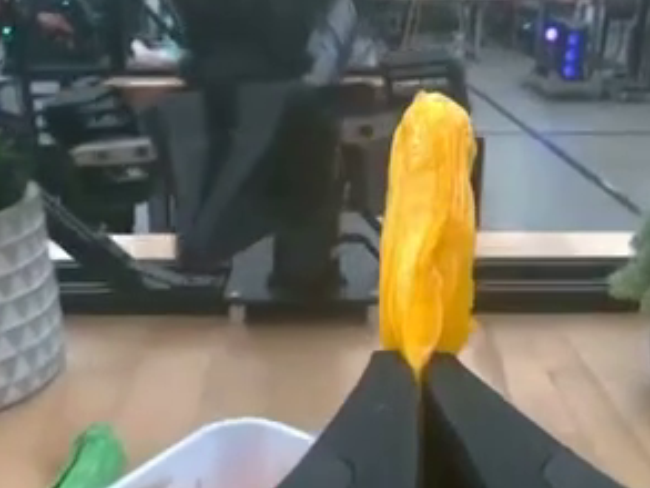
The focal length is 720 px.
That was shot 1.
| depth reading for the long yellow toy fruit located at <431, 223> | 12 cm |
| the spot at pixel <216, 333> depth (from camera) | 56 cm |
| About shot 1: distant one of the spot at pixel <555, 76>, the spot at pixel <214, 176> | the spot at pixel <555, 76> |
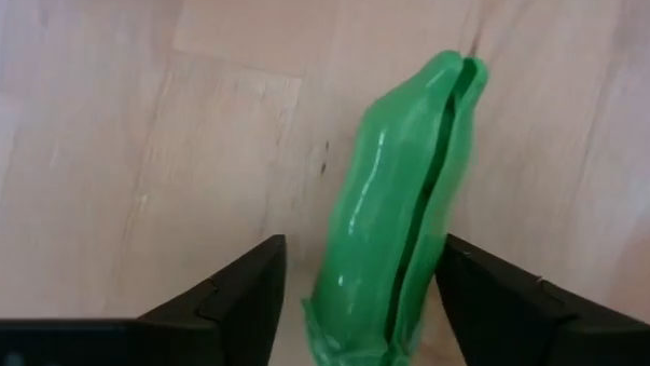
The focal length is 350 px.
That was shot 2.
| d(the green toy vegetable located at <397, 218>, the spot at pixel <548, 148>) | 7 cm |
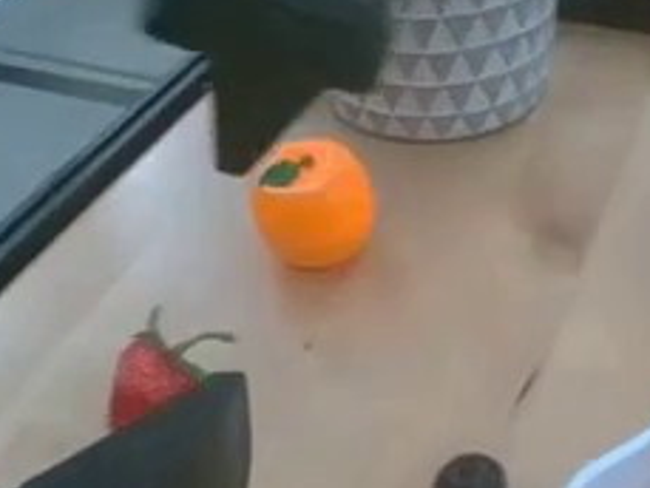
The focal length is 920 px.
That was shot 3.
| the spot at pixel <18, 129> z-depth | 226 cm |
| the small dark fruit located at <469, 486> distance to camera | 29 cm |
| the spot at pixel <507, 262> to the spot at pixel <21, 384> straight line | 21 cm |
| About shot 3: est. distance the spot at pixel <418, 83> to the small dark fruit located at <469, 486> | 22 cm |
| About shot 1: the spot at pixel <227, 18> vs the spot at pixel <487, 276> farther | the spot at pixel <487, 276> |
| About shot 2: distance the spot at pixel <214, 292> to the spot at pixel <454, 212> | 8 cm |
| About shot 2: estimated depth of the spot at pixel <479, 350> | 7 cm |
